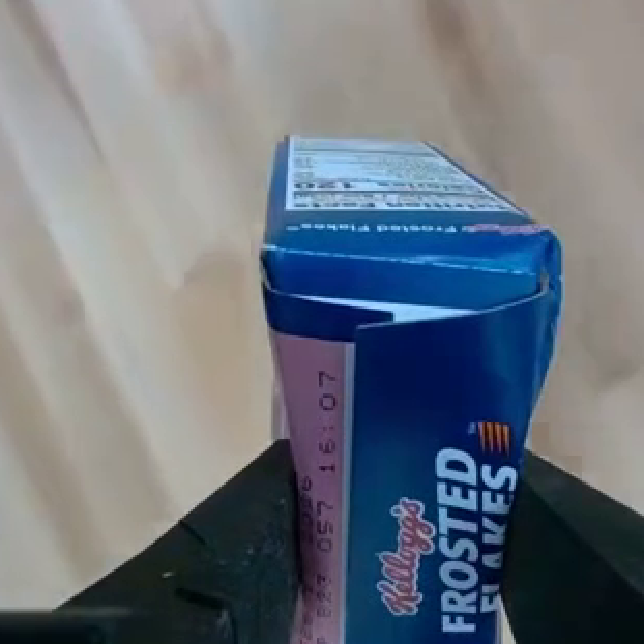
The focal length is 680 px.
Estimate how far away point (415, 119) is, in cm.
34.1
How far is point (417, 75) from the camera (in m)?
0.341
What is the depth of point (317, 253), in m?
0.079
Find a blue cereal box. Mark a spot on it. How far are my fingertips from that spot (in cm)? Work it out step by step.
Where the fingertips would meet: pixel (411, 473), depth ≈ 10.9 cm
Blue cereal box: pixel (413, 270), depth ≈ 7.9 cm
Ahead = object depth - fingertip depth = 7.9 - 10.9 = -3.0 cm
Right of the fingertips ≈ -0.3 cm
Down from the fingertips ≈ -2.9 cm
Straight-line distance = √(ahead² + right² + down²) = √((-3.0)² + (-0.3)² + (-2.9)²) = 4.2 cm
